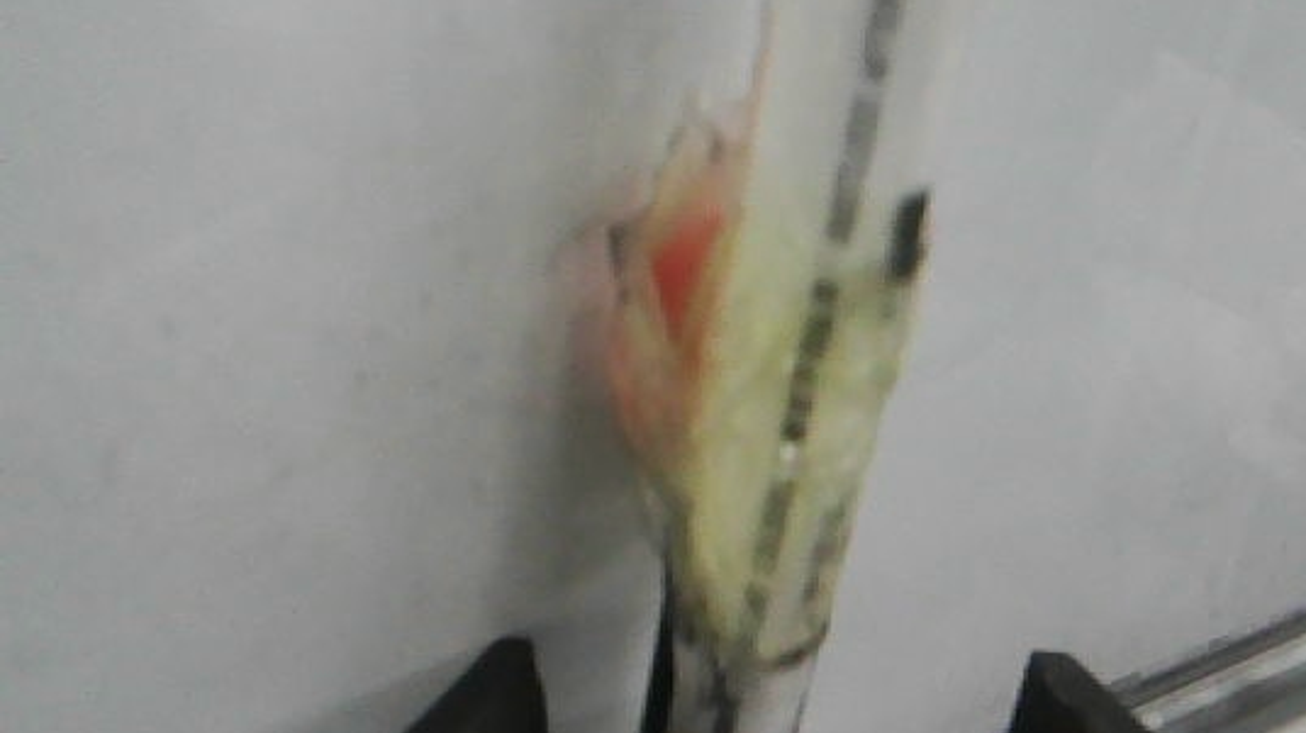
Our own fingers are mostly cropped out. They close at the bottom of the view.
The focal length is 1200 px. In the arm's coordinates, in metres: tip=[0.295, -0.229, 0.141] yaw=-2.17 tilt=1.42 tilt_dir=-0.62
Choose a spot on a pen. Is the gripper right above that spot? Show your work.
Pen: at (817, 342)
Where the gripper would land: (777, 730)
Error right in the image ~ -0.004 m
Error up in the image ~ -0.006 m (measured in the arm's xy plane; from this camera angle, the point appears above the landing spot)
Image right, in the arm's axes = (cos(yaw), sin(yaw)) = (cos(-2.17), sin(-2.17)) = (-0.564, -0.826)
Image up, in the arm's axes = (-sin(yaw), cos(yaw)) = (0.826, -0.564)
Move = error right * image right + error up * image up = -0.004 * (-0.564, -0.826) + (-0.006) * (0.826, -0.564) = (-0.003, 0.007) m
Target = tip + move = (0.295, -0.229) + (-0.003, 0.007) = (0.292, -0.222) m
Distance to move = sqrt((-0.003)**2 + 0.007**2) = 0.008 m
Lined up (within 0.02 m)? 0.008 < 0.02, so yes
